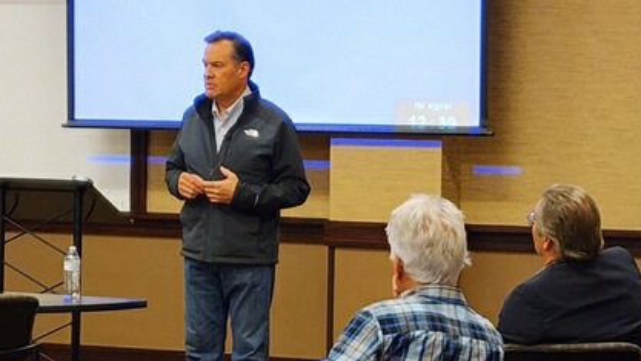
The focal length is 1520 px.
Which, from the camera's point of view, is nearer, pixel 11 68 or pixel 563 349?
pixel 563 349

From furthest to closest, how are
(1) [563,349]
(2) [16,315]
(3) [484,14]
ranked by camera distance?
(3) [484,14]
(2) [16,315]
(1) [563,349]

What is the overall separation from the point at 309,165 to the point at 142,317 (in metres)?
1.42

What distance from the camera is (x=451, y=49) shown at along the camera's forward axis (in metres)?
8.16

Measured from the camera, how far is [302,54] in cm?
845

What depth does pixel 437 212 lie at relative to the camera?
348 cm

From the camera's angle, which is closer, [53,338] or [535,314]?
[535,314]

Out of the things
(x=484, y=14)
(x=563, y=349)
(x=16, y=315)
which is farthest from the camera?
(x=484, y=14)

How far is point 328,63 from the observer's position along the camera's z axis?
8400 millimetres

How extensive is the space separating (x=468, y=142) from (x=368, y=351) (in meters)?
5.29

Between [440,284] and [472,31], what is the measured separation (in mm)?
4860

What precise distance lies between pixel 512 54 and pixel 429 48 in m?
0.49

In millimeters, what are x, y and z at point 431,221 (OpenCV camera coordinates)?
(251, 94, 3441)

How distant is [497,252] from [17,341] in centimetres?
330

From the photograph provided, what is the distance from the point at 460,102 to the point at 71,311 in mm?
2805

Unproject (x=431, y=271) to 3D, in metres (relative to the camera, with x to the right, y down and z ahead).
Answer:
(0.25, 0.20, 3.43)

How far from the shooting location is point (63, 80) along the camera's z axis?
9.17 metres

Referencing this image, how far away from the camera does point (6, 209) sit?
707 cm

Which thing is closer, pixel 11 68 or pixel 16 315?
pixel 16 315

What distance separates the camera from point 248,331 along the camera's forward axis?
6.34 meters

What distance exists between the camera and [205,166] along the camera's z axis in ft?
21.4

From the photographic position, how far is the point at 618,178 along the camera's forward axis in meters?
8.14

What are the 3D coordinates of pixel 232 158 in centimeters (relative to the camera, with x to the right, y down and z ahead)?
(-37, -9, 647)
